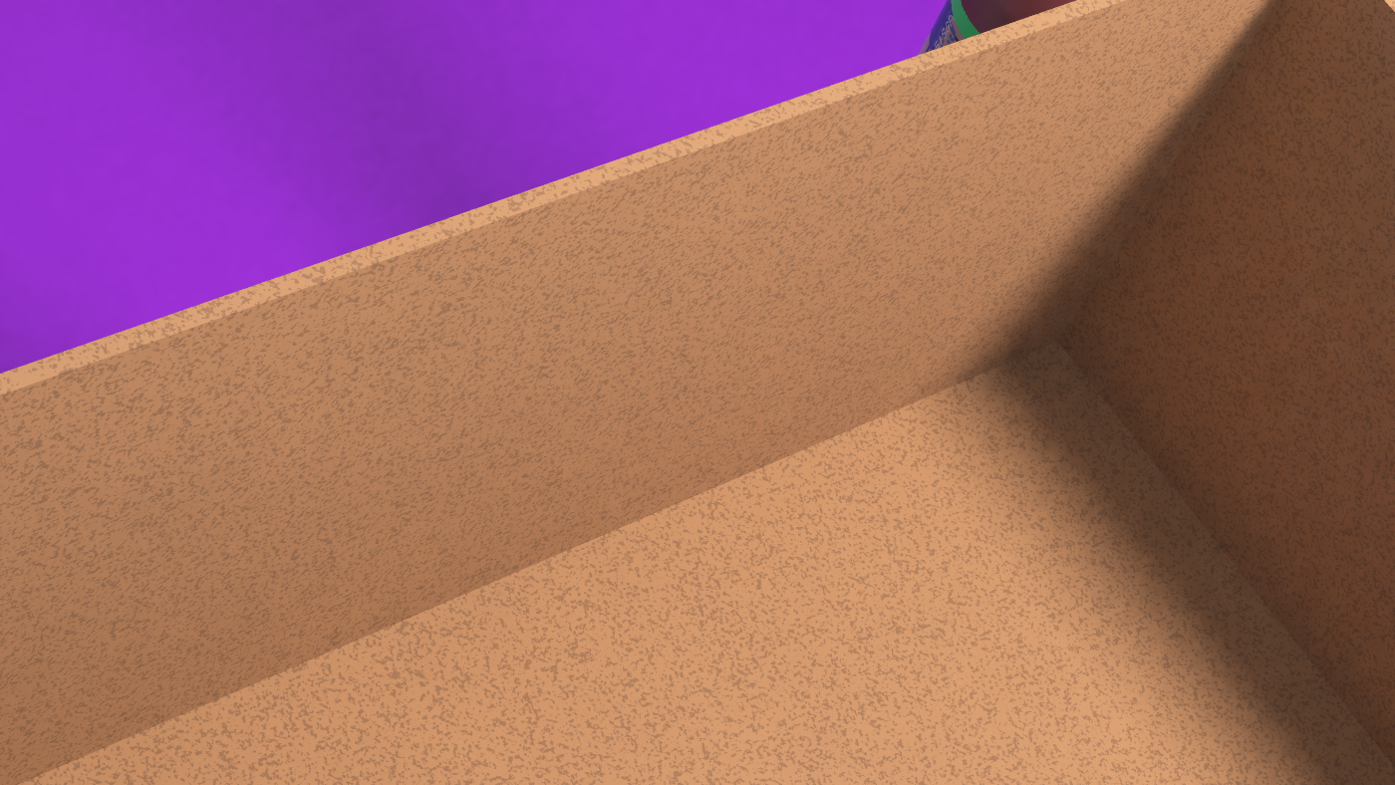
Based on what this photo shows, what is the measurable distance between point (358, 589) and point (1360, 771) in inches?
14.02

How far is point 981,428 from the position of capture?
1.112 meters

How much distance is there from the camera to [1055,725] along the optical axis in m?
1.045

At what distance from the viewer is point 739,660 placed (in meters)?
1.023

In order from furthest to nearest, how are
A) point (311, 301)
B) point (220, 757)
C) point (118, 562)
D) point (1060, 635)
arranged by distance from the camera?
point (1060, 635) → point (220, 757) → point (118, 562) → point (311, 301)

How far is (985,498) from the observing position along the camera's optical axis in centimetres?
109.4

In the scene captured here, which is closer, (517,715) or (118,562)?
(118,562)

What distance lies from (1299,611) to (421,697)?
31.5 centimetres

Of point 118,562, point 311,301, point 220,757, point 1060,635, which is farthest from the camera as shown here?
point 1060,635

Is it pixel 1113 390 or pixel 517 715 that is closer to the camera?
pixel 517 715

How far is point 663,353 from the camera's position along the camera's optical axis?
94.4 cm

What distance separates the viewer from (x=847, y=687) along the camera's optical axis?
3.376 feet

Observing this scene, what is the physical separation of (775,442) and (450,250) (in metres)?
0.272

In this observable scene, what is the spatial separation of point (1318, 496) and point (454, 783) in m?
0.313

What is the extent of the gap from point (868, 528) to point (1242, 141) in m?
0.180

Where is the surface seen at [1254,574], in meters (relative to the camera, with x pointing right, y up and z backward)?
(0.195, -0.064, -1.103)

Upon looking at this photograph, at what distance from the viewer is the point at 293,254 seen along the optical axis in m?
2.082

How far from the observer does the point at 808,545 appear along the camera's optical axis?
41.68 inches

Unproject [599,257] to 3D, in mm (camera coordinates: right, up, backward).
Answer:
(-27, 37, -865)

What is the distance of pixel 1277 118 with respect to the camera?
102.3 cm

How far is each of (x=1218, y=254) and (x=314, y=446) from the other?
355 mm

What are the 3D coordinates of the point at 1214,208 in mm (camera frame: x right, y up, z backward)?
(174, 62, -1060)

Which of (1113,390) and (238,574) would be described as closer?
(238,574)
